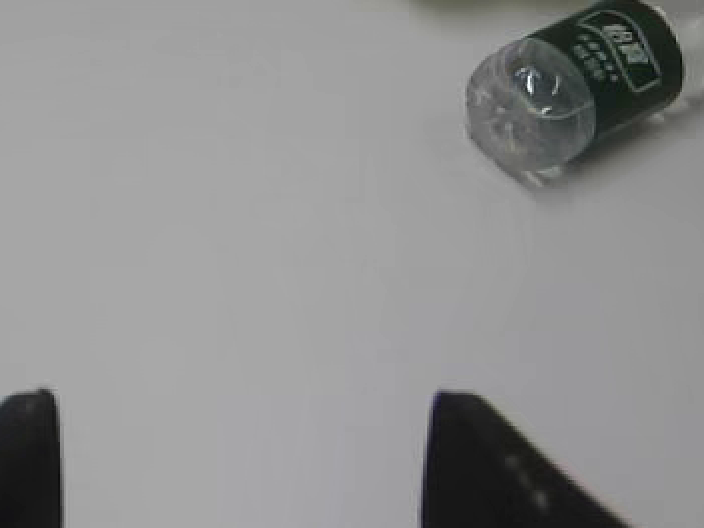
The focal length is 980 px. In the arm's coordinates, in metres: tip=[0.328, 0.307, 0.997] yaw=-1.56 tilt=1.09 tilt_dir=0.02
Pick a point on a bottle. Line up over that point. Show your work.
Bottle: at (649, 46)
Going straight down, the gripper lands: below the picture
Error right in the picture ~ 0.176 m
Error up in the picture ~ 0.279 m
Picture right, in the arm's axes = (cos(yaw), sin(yaw)) = (cos(-1.56), sin(-1.56)) = (0.011, -1.000)
Picture up, in the arm's axes = (-sin(yaw), cos(yaw)) = (1.000, 0.011)
Move = error right * picture right + error up * picture up = 0.176 * (0.011, -1.000) + 0.279 * (1.000, 0.011) = (0.281, -0.173) m
Goal = tip + move = (0.328, 0.307) + (0.281, -0.173) = (0.609, 0.134) m
Length of the move = sqrt(0.281**2 + (-0.173)**2) = 0.330 m
Lined up to begin with (within 0.02 m)? 0.330 >= 0.02, so no
